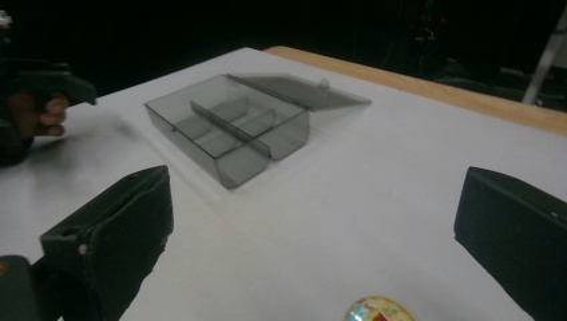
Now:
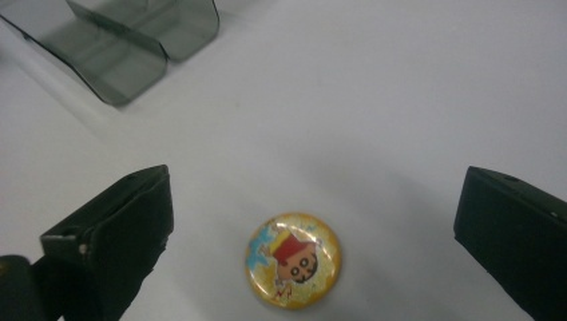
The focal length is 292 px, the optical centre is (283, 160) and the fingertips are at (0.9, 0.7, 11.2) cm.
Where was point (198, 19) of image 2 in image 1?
[290, 129]
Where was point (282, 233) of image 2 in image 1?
[373, 311]
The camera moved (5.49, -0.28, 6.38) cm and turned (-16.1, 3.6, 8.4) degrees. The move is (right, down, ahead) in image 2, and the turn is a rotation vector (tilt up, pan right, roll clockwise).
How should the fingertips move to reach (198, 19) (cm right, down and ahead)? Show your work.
Match in image 1: (290, 129)
Lens distortion: small
Without the rotation = (290, 129) rotated by (16.1, -3.6, -8.4) degrees = (260, 42)
Parallax in x = 260 - 198 = 62 px
Pixels from centre = 260 - 283 = -23 px
Depth = (focal length · move right - pixels from centre · move ahead) / parallax = (292 · 5.49 - (-23) · 6.38) / 62 = (1603.08 - (-146.74)) / 62 = 1749.82 / 62 = 28.2 cm
Right of the camera = (x - centre x) · depth / focal length = (198 - 283) · 28.2 / 292 = -8.2 cm
Down from the camera = (y - centre y) · depth / focal length = (19 - 160) · 28.2 / 292 = -13.6 cm
From the fingertips = (right, down, depth) - fingertips = (-8.2, -13.6, 28.2) - (0.9, 0.7, 11.2) = (-9.1, -14.3, 17.0) cm
Would the fingertips close on that exact spot? no
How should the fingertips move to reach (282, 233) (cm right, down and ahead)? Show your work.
Match in image 1: (373, 311)
Lens distortion: small
Without the rotation = (373, 311) rotated by (16.1, -3.6, -8.4) degrees = (359, 205)
Parallax in x = 359 - 282 = 77 px
Pixels from centre = 359 - 283 = 76 px
Depth = (focal length · move right - pixels from centre · move ahead) / parallax = (292 · 5.49 - 76 · 6.38) / 77 = (1603.08 - 484.88) / 77 = 1118.2 / 77 = 14.5 cm
Right of the camera = (x - centre x) · depth / focal length = (282 - 283) · 14.5 / 292 = 0.0 cm
Down from the camera = (y - centre y) · depth / focal length = (233 - 160) · 14.5 / 292 = 3.6 cm
From the fingertips = (right, down, depth) - fingertips = (0.0, 3.6, 14.5) - (0.9, 0.7, 11.2) = (-0.9, 2.9, 3.3) cm
Would the fingertips close on that exact spot? no
